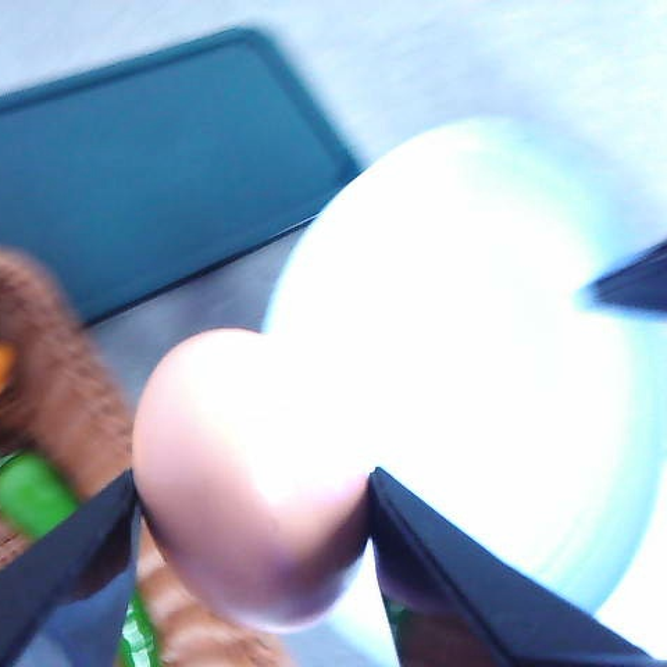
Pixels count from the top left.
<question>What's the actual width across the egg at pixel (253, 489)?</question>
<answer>3.7 centimetres</answer>
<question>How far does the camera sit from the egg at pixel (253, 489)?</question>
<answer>9.5 centimetres</answer>
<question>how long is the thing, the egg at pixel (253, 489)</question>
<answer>5.2 centimetres</answer>
